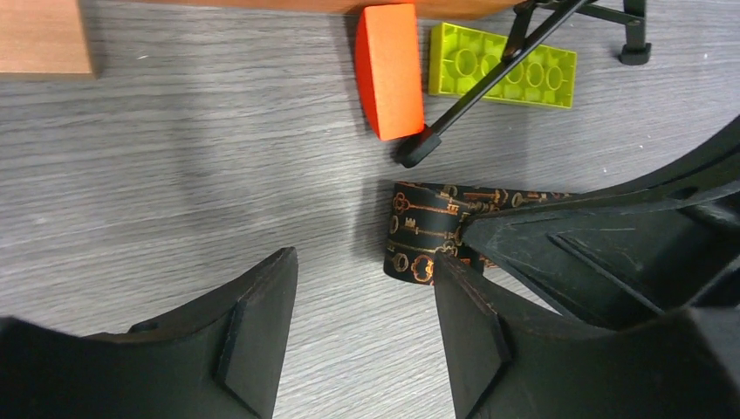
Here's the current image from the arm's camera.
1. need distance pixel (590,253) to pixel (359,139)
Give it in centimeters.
11.1 cm or so.
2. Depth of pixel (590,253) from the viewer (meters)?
It's about 0.152 m away.
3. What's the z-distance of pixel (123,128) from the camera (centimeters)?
Somewhere near 13.5 cm.
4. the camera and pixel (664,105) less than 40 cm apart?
yes
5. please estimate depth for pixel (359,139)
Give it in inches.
Estimated at 7.0 in.
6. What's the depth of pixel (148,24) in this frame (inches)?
It's about 5.3 in away.
